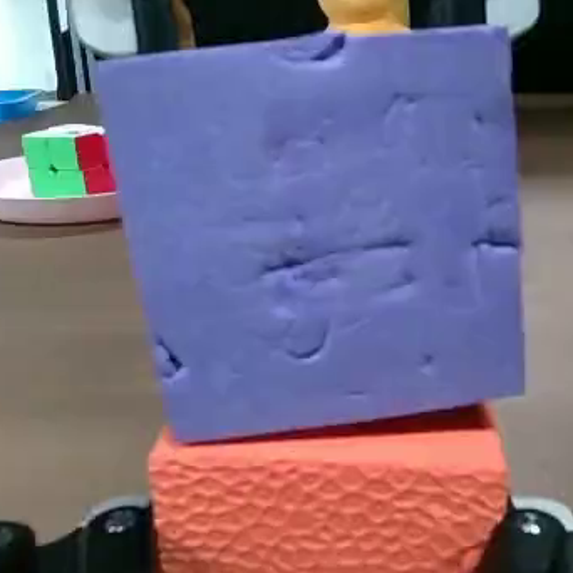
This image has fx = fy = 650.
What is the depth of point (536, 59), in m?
1.34
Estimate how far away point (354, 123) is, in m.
0.09
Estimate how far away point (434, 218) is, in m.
0.09
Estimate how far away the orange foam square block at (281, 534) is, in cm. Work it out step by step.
Real size ≈ 5.5 cm
Endpoints: (158, 542), (499, 520)
Apparent size = sqrt((499 - 158)^2 + (542 - 520)^2) = 342 px
Depth = focal length * real size / apparent size = 650 * 5.5 / 342 = 10.5 cm
